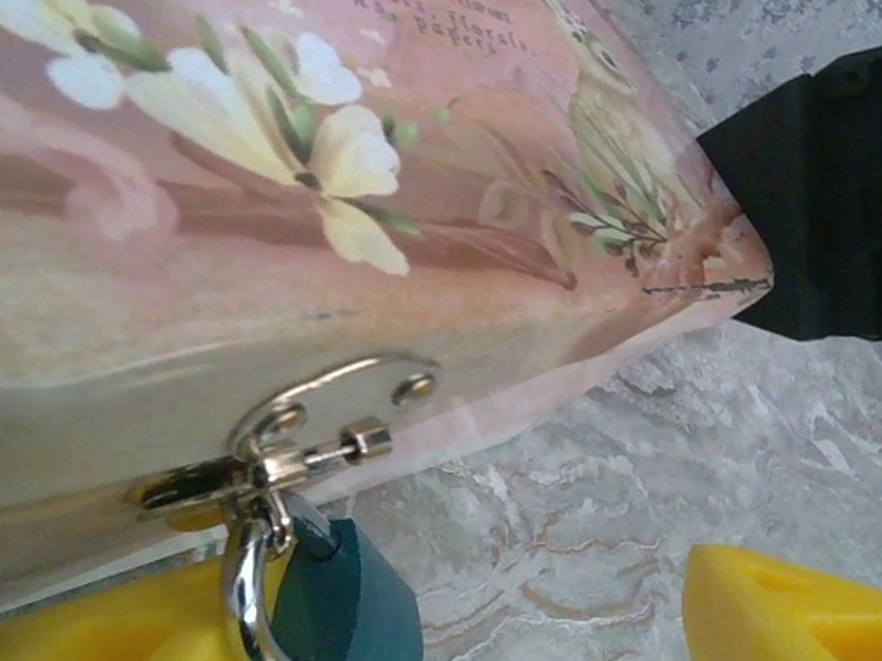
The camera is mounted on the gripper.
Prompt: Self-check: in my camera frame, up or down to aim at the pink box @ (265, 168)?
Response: Up.

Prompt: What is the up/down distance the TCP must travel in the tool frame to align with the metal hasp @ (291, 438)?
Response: 3.4 centimeters up.

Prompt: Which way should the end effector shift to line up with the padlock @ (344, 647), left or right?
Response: Left.

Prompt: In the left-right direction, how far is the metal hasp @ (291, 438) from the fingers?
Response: 1.9 centimeters left.

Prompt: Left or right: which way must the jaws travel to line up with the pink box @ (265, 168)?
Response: Left.

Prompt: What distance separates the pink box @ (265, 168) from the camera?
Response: 5.9 centimeters.

